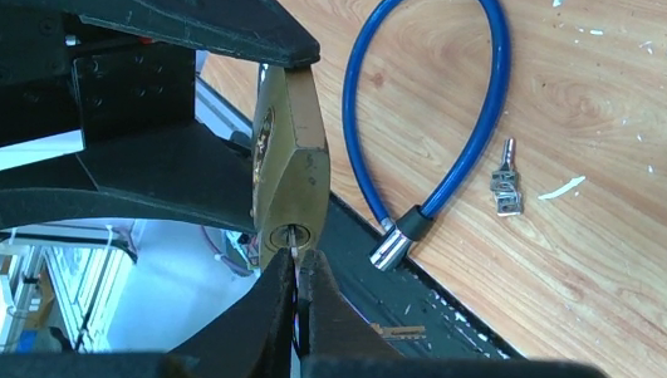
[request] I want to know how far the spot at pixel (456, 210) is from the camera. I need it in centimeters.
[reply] 42.3 centimeters
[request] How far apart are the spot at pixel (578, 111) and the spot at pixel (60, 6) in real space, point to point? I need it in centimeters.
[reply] 32.0 centimeters
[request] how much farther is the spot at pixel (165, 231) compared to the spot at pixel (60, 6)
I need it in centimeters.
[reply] 64.0 centimeters
